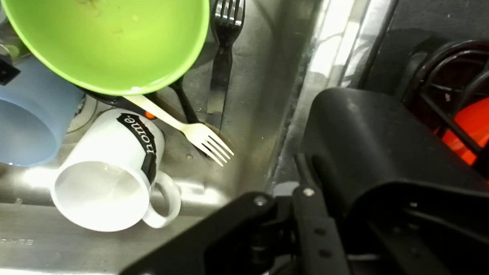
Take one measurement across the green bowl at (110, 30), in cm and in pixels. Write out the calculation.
Real size ≈ 13.8 cm
Edge pixels: (18, 35), (206, 35)
Size in the image = 206 - 18 = 188 px
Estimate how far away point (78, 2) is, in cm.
28.3
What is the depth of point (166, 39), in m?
0.29
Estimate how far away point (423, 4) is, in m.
0.21
